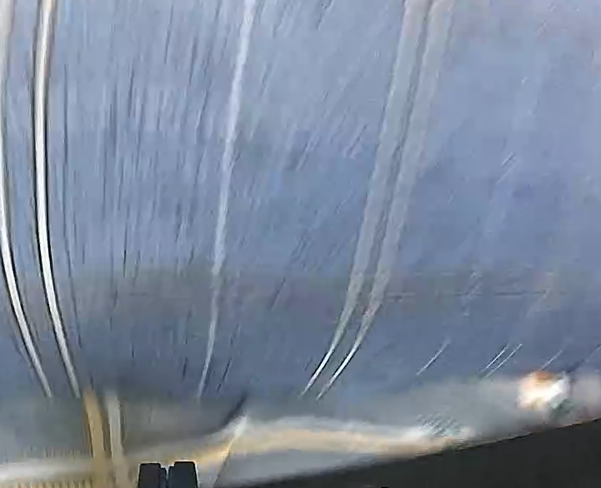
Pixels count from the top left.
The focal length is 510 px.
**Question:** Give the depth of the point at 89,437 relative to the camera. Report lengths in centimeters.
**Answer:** 20.0 centimeters

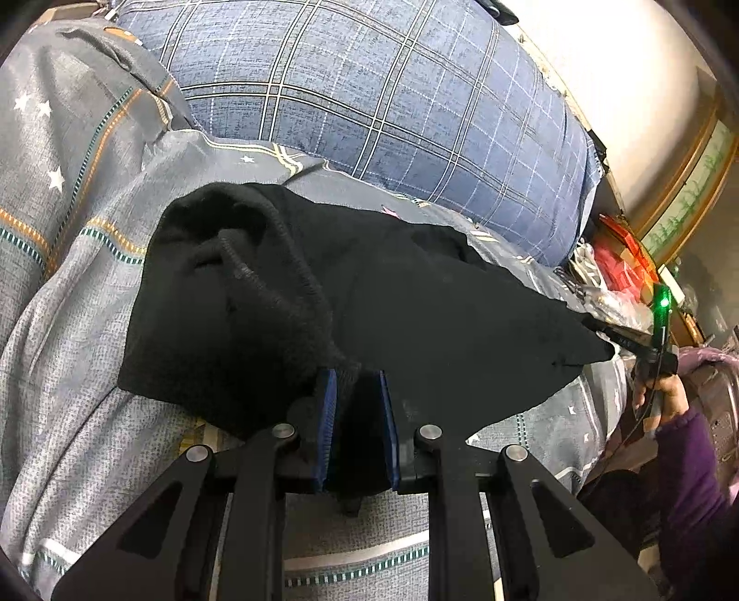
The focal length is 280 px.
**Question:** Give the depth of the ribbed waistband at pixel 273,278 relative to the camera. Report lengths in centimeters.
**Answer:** 12.3 centimeters

